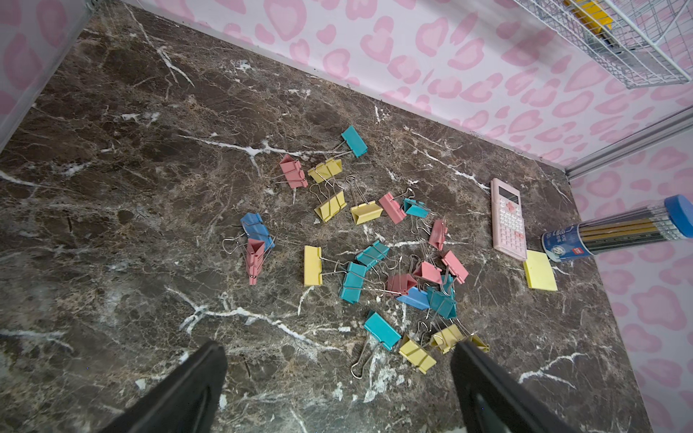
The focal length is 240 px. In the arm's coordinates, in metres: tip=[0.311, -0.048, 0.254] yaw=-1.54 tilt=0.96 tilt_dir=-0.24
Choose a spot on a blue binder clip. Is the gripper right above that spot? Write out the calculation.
Blue binder clip: pixel (376, 325)
Going straight down, the gripper lands at: (268, 343)
Offset right in the image ≈ 0.147 m
Offset up in the image ≈ 0.020 m
Image right, in the arm's axes = (cos(yaw), sin(yaw)) = (cos(-1.54), sin(-1.54)) = (0.031, -1.000)
Image up, in the arm's axes = (-sin(yaw), cos(yaw)) = (1.000, 0.031)
Move = offset right × image right + offset up × image up = 0.147 × (0.031, -1.000) + 0.020 × (1.000, 0.031) = (0.025, -0.146) m
Goal = tip + move = (0.311, -0.048) + (0.025, -0.146) = (0.336, -0.194) m
Length of the move = √(0.025² + (-0.146)²) = 0.148 m
Lined up (within 0.02 m)? 0.148 ≥ 0.02, so no
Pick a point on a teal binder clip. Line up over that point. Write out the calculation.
Teal binder clip: pixel (374, 254)
Going straight down, the gripper lands at: (268, 343)
Offset right in the image ≈ 0.145 m
Offset up in the image ≈ 0.117 m
Image right, in the arm's axes = (cos(yaw), sin(yaw)) = (cos(-1.54), sin(-1.54)) = (0.031, -1.000)
Image up, in the arm's axes = (-sin(yaw), cos(yaw)) = (1.000, 0.031)
Move = offset right × image right + offset up × image up = 0.145 × (0.031, -1.000) + 0.117 × (1.000, 0.031) = (0.121, -0.141) m
Goal = tip + move = (0.311, -0.048) + (0.121, -0.141) = (0.432, -0.189) m
Length of the move = √(0.121² + (-0.141)²) = 0.186 m
Already lined up (within 0.02 m)? 0.186 ≥ 0.02, so no
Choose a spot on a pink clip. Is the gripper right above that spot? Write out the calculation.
Pink clip: pixel (391, 206)
Going straight down, the gripper lands at: (268, 343)
Offset right in the image ≈ 0.181 m
Offset up in the image ≈ 0.200 m
Image right, in the arm's axes = (cos(yaw), sin(yaw)) = (cos(-1.54), sin(-1.54)) = (0.031, -1.000)
Image up, in the arm's axes = (-sin(yaw), cos(yaw)) = (1.000, 0.031)
Move = offset right × image right + offset up × image up = 0.181 × (0.031, -1.000) + 0.200 × (1.000, 0.031) = (0.206, -0.175) m
Goal = tip + move = (0.311, -0.048) + (0.206, -0.175) = (0.517, -0.223) m
Length of the move = √(0.206² + (-0.175)²) = 0.270 m
Lined up (within 0.02 m)? 0.270 ≥ 0.02, so no
